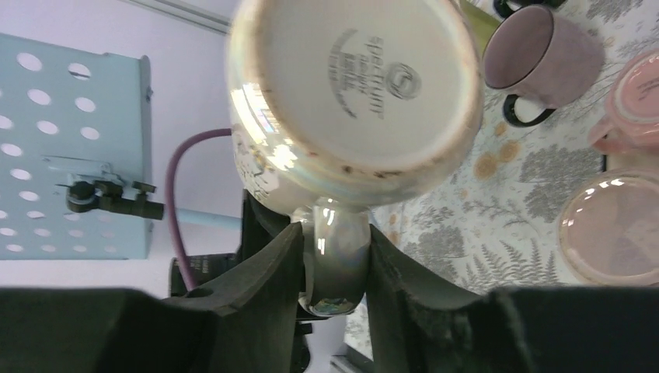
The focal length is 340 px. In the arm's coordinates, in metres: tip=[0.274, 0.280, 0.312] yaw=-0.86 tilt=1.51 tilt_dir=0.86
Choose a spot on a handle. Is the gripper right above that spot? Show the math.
Handle: pixel (335, 224)
Where the gripper would land: (601, 276)
Offset right in the picture ≈ 0.034 m (measured parallel to the ground, though from here the point appears left of the landing spot)
Offset up in the picture ≈ -0.013 m (measured parallel to the ground, though from here the point appears above the landing spot)
Picture right, in the arm's axes = (cos(yaw), sin(yaw)) = (cos(-0.86), sin(-0.86)) = (0.652, -0.758)
Picture up, in the arm's axes = (-sin(yaw), cos(yaw)) = (0.758, 0.652)
Move = offset right × picture right + offset up × picture up = 0.034 × (0.652, -0.758) + (-0.013) × (0.758, 0.652) = (0.012, -0.034) m
Goal = tip + move = (0.274, 0.280) + (0.012, -0.034) = (0.286, 0.246) m
Length of the move = √(0.012² + (-0.034)²) = 0.036 m
Lined up (within 0.02 m)? 0.036 ≥ 0.02, so no
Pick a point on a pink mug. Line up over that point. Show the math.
Pink mug: pixel (630, 120)
Where the gripper would land: (601, 276)
Offset right in the picture ≈ 0.051 m
Offset up in the picture ≈ 0.090 m
Picture right, in the arm's axes = (cos(yaw), sin(yaw)) = (cos(-0.86), sin(-0.86)) = (0.652, -0.758)
Picture up, in the arm's axes = (-sin(yaw), cos(yaw)) = (0.758, 0.652)
Move = offset right × picture right + offset up × picture up = 0.051 × (0.652, -0.758) + 0.090 × (0.758, 0.652) = (0.101, 0.020) m
Goal = tip + move = (0.274, 0.280) + (0.101, 0.020) = (0.375, 0.300) m
Length of the move = √(0.101² + 0.020²) = 0.103 m
Lined up to begin with (within 0.02 m)? 0.103 ≥ 0.02, so no
